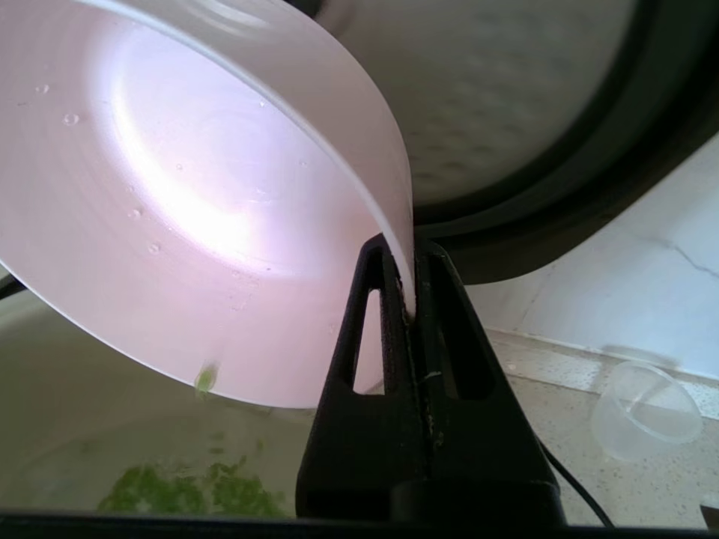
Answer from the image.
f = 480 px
### What's the camera depth reading for pixel (211, 179)?
A: 17.6 centimeters
B: 34.8 centimeters
A: 17.6 centimeters

### What's the camera depth reading for pixel (657, 244)?
A: 21.1 centimeters
B: 34.4 centimeters
B: 34.4 centimeters

### What's the camera depth reading for the pale pink bowl located at (161, 218)?
A: 9.2 centimeters
B: 18.8 centimeters
C: 2.2 centimeters
D: 4.5 centimeters
B: 18.8 centimeters

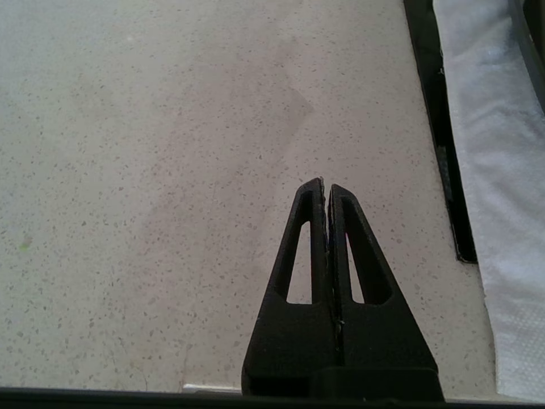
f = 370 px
### What's the camera depth reading for the speckled counter located at (92, 171)?
A: 21.8 centimeters
B: 35.0 centimeters
C: 13.5 centimeters
B: 35.0 centimeters

### What's the camera depth reading for pixel (376, 92)?
A: 22.2 centimeters
B: 72.0 centimeters
C: 129.7 centimeters
D: 40.0 centimeters
D: 40.0 centimeters

### What's the camera depth reading for pixel (155, 26)?
A: 9.3 centimeters
B: 15.9 centimeters
C: 27.4 centimeters
D: 47.0 centimeters
D: 47.0 centimeters

